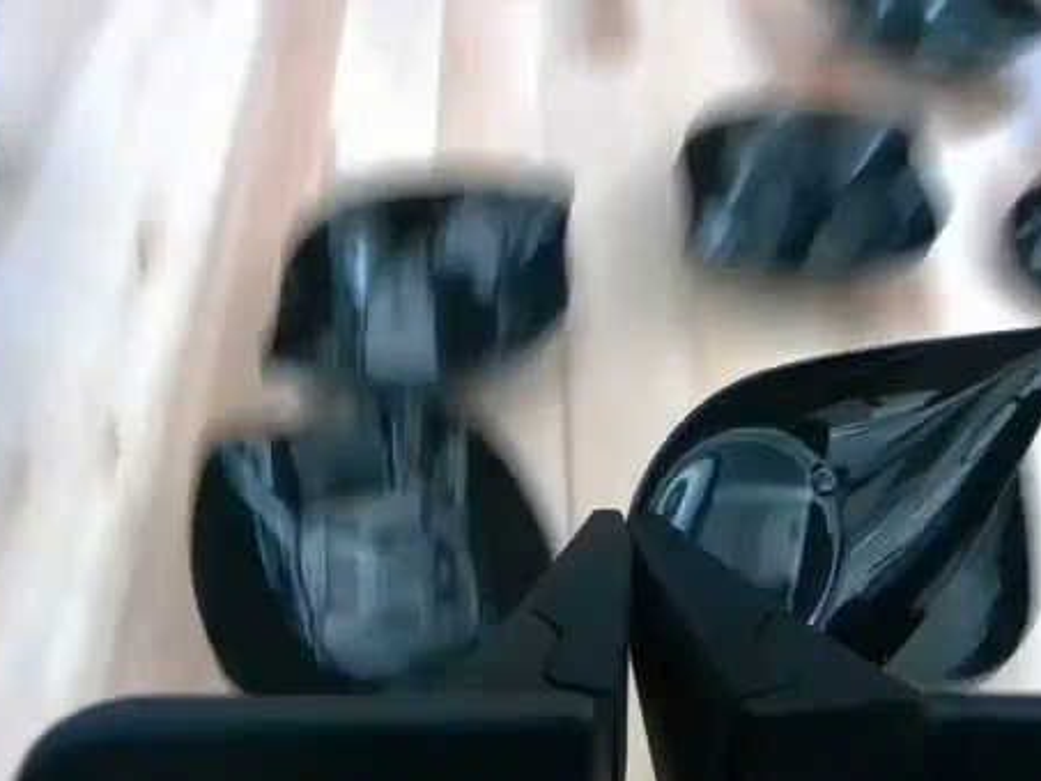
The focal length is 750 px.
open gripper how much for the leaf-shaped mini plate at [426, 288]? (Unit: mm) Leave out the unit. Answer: 86
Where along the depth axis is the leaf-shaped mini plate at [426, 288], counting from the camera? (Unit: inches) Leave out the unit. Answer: 8.9
